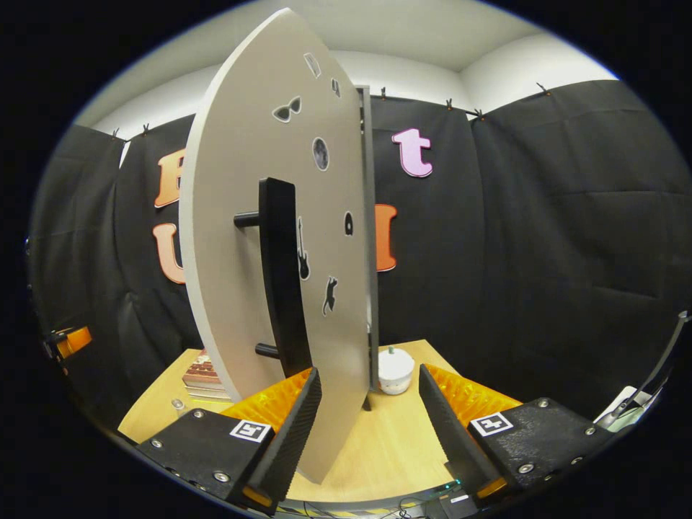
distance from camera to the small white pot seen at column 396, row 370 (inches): 24
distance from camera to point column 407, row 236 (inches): 43
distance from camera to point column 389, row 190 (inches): 42
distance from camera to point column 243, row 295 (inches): 6
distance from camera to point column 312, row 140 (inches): 10
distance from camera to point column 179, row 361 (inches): 32
